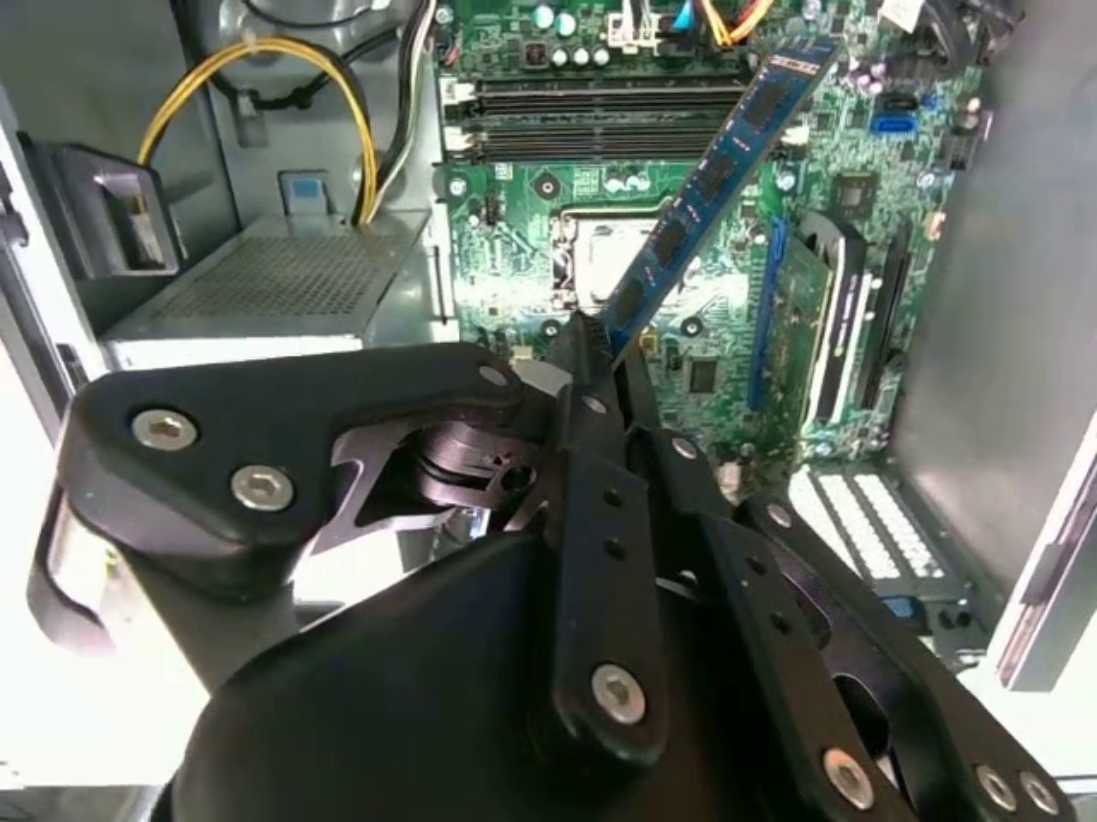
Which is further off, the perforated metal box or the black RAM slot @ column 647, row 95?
the black RAM slot
